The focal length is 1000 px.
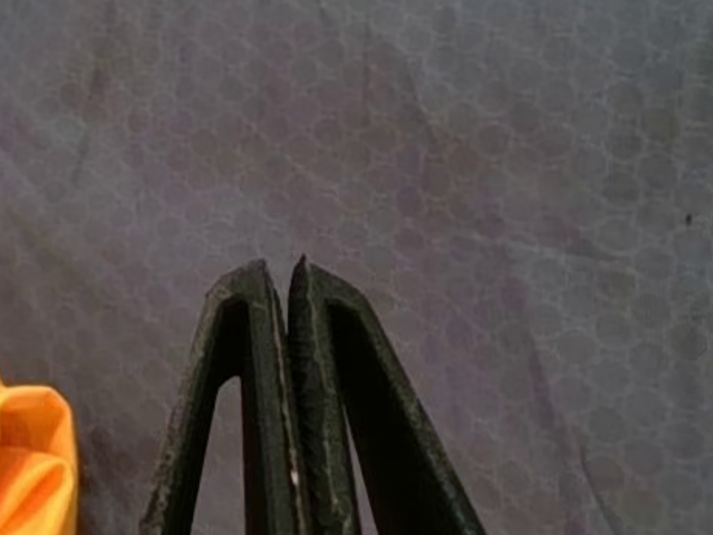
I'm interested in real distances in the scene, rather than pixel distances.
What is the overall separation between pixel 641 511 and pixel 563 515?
0.046 feet

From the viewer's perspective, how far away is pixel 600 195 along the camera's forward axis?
0.208 m

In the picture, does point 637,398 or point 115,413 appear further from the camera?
point 115,413

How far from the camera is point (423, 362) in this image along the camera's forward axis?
0.707 feet

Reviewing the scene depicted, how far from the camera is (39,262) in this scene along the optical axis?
10.04 inches

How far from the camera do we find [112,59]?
0.854 feet

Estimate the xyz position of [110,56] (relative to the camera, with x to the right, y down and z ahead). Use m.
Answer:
(-0.065, -0.056, 0.260)

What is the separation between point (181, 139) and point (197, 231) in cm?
2.4

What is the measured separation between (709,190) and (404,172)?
61mm

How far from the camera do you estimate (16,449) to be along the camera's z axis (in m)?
0.219

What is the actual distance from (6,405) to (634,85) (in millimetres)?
150

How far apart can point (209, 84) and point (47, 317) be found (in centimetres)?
7.3

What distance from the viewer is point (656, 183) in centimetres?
20.5

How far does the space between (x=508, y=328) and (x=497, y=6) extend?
70 millimetres

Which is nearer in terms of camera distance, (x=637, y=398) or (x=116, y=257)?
(x=637, y=398)

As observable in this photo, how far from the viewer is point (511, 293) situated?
0.211 metres

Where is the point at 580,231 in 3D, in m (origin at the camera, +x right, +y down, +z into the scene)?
(0.044, -0.007, 0.208)

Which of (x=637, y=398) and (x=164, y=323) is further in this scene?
(x=164, y=323)

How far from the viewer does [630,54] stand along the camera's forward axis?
0.697ft

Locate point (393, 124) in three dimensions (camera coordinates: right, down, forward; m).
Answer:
(0.007, -0.032, 0.228)

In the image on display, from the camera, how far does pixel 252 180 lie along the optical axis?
23.9 centimetres
